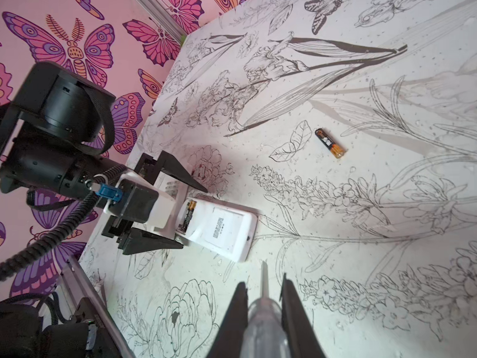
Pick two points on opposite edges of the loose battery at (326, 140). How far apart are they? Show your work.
Physical size ≈ 4.4 cm
Edge pixels: (316, 129), (342, 156)
Size in the image = sqrt((342 - 316)^2 + (156 - 129)^2) = 37 px
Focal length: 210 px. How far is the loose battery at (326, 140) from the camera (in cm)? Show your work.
Distance = focal length * physical size / size in the image = 210 * 4.4 / 37 = 25.0 cm
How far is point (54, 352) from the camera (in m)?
0.306
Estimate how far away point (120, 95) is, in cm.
63.8
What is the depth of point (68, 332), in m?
0.331
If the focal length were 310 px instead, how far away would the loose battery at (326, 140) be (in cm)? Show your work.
Distance = focal length * physical size / size in the image = 310 * 4.4 / 37 = 36.9 cm
